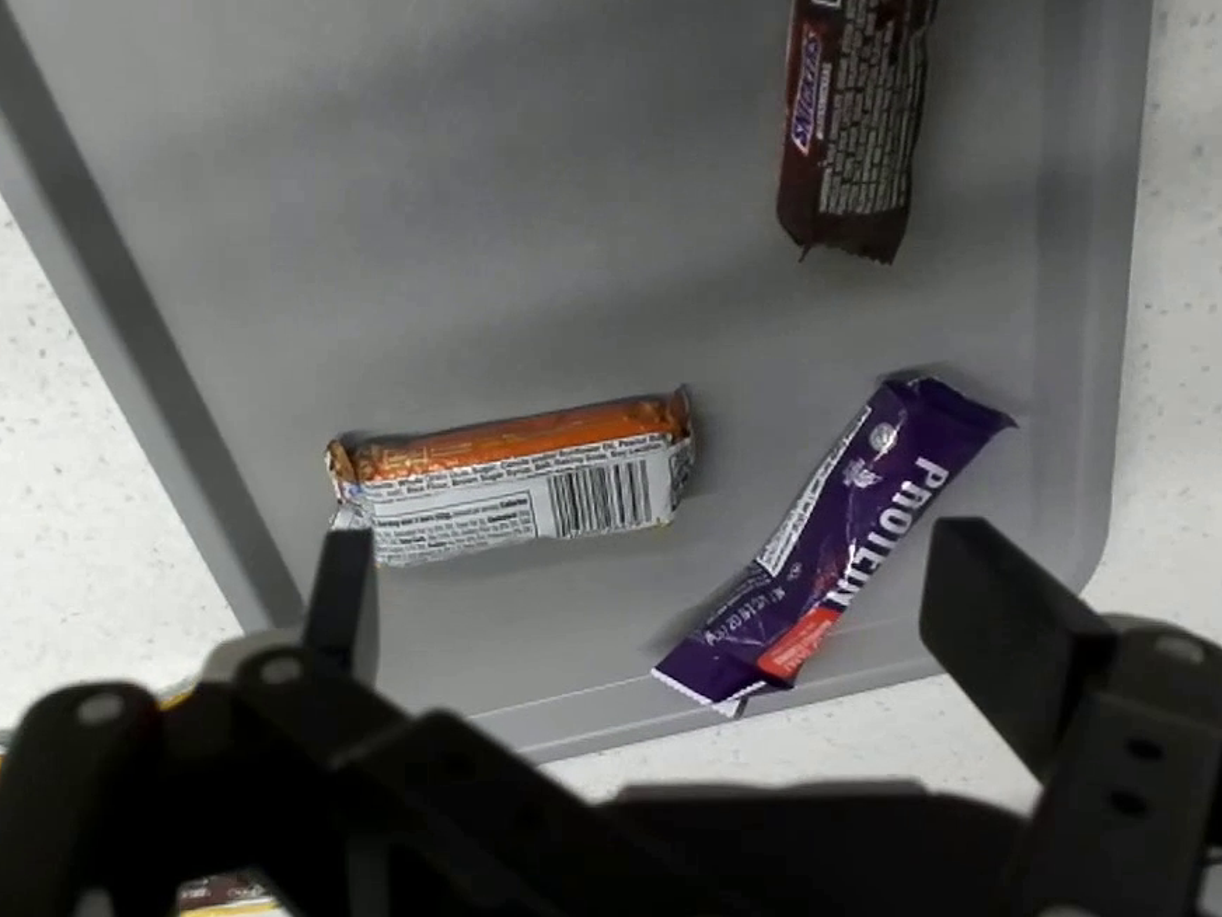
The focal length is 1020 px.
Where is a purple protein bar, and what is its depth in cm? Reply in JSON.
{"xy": [837, 544], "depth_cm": 34.8}
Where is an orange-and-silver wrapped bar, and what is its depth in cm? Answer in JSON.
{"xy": [522, 480], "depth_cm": 32.5}
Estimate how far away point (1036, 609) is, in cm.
12.7
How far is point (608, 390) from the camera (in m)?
0.338
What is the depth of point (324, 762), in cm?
9.5
